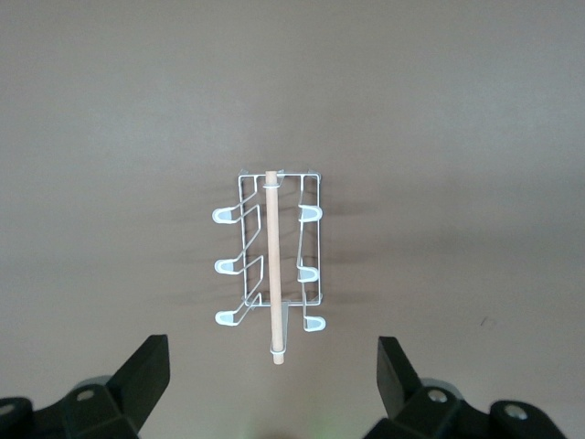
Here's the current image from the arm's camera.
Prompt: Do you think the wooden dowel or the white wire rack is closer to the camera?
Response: the wooden dowel

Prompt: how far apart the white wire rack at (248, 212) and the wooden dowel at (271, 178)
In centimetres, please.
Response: 18.3 cm

